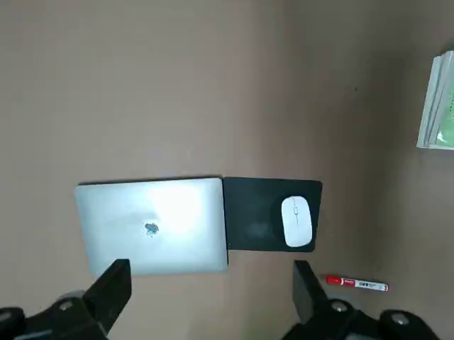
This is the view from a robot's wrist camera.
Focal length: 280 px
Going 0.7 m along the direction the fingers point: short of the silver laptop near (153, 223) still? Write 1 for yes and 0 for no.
0
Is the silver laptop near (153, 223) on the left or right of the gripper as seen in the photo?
Left
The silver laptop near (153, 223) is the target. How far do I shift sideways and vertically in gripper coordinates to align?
Left: 0.155 m / down: 0.106 m
